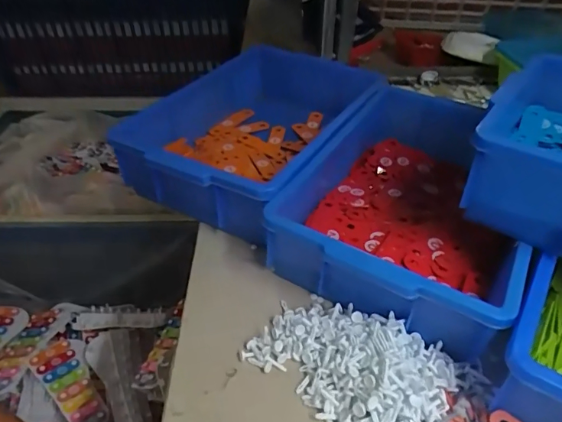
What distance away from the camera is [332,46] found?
913mm

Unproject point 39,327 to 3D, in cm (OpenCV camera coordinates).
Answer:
(-56.9, 27.5, 102.5)

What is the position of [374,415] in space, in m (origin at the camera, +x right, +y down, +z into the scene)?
(0.077, 0.169, 0.362)

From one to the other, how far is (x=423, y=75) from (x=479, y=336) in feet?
2.19

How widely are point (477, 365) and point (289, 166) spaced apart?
275 mm

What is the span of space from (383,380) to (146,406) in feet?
2.29

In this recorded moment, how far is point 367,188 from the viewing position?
23.09 inches

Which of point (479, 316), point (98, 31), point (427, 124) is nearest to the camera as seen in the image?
point (479, 316)

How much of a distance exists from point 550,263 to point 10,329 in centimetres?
111.4

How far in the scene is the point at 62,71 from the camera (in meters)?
1.25

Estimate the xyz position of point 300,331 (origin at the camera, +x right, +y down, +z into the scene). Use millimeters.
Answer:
(19, 117, 425)

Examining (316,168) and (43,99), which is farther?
(43,99)

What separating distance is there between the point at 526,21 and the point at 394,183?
0.86m

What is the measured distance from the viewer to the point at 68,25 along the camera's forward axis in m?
1.06

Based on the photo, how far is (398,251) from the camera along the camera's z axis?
0.48m

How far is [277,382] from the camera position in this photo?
40.4cm

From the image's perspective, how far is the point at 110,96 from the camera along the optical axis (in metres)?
1.31

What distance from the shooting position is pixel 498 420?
0.36m

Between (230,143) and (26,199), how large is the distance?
626 mm

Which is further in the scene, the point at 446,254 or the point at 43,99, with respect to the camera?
the point at 43,99

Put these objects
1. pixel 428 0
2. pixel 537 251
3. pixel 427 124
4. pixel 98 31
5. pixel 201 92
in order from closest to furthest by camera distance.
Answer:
pixel 537 251
pixel 201 92
pixel 427 124
pixel 98 31
pixel 428 0

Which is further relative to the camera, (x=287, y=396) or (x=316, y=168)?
(x=316, y=168)

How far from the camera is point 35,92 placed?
1.34 metres
